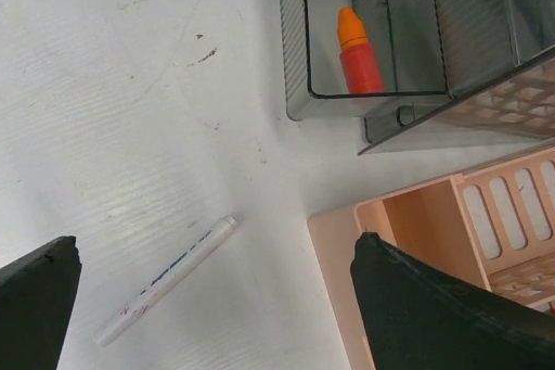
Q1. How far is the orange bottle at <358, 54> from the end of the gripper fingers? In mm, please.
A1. 188

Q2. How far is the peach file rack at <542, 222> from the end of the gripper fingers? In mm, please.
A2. 334

